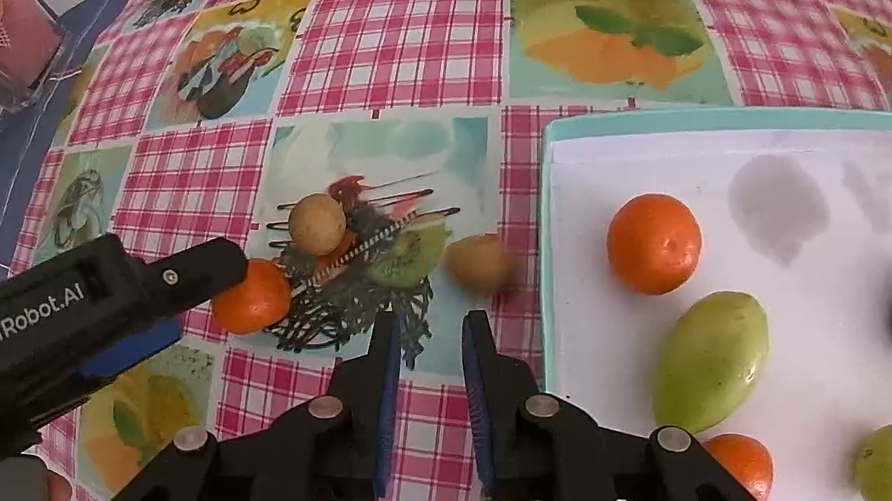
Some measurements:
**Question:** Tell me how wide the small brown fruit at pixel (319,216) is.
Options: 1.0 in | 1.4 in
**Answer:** 1.0 in

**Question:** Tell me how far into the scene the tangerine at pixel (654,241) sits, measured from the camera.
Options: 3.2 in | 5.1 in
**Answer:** 5.1 in

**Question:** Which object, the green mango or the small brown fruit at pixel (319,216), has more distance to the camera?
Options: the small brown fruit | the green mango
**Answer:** the small brown fruit

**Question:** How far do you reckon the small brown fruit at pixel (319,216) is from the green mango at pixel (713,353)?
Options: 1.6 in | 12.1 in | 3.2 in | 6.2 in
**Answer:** 6.2 in

